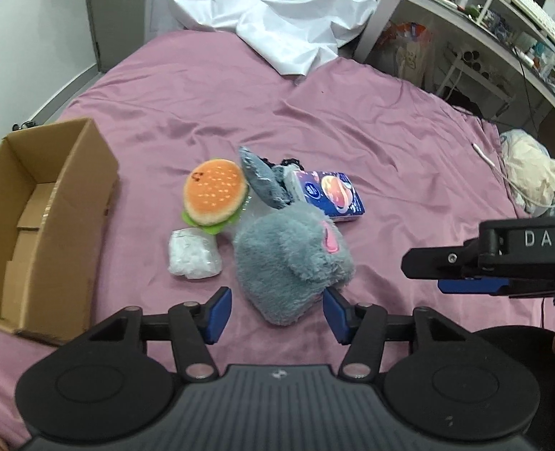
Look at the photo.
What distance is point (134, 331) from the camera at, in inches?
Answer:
2.9 in
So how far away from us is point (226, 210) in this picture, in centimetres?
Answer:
19.4 cm
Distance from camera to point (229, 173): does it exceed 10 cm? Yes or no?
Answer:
yes
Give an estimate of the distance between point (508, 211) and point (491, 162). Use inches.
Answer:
4.5 in
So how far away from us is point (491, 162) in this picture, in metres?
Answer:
0.392 m
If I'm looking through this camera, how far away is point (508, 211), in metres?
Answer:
0.335 m
